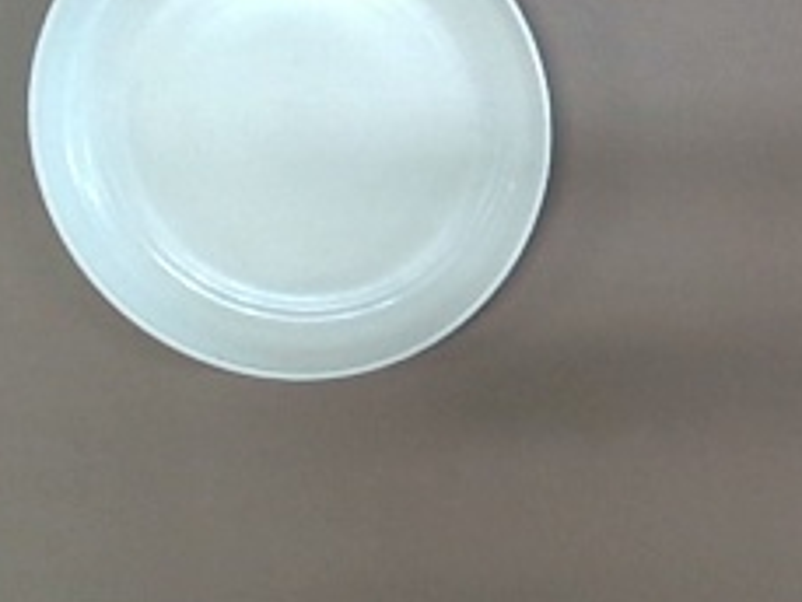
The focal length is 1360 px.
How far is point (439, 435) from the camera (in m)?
0.570
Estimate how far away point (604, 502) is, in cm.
57.6
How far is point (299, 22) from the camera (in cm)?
52.7
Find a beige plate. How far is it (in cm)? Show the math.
Pixel: (285, 117)
Edges: (29, 122), (551, 122)
Span in pixels = 551 − 29 = 522 px
Real span ≈ 20.0 cm
Distance from the camera = focal length × real span / span in pixels = 1360 × 20.0 / 522 = 52.1 cm
